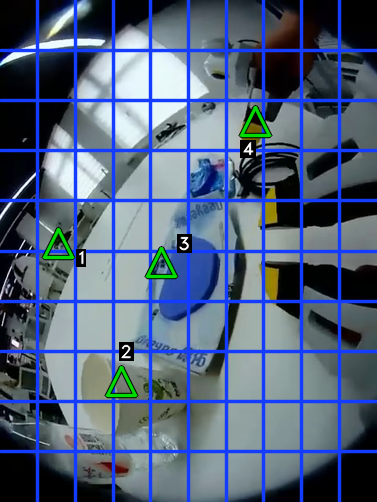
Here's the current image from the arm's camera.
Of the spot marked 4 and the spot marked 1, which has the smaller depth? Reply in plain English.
The spot marked 4 sits closer.
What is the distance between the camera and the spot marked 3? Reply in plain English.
I'd say 9.4 inches.
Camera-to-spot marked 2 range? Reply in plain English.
Looks like 3.0 inches.
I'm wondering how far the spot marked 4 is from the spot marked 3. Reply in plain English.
Approximately 9.3 inches.
